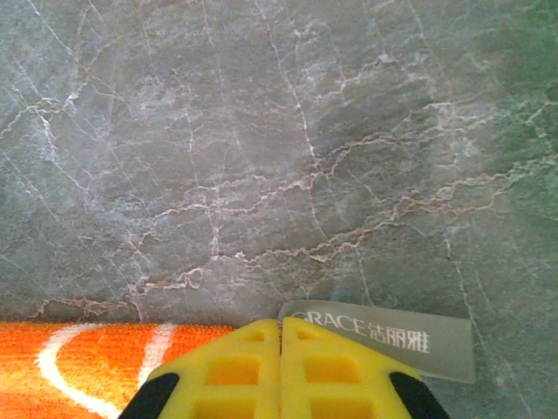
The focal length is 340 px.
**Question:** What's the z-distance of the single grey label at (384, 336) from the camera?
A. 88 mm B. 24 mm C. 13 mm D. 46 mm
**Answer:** A

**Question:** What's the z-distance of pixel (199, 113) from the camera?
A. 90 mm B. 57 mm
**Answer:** A

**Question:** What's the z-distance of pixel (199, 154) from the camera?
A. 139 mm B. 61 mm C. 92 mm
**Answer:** C

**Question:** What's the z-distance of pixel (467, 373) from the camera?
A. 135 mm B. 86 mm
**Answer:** B

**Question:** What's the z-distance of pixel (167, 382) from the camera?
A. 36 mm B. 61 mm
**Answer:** B

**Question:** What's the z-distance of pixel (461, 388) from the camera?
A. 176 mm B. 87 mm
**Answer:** B

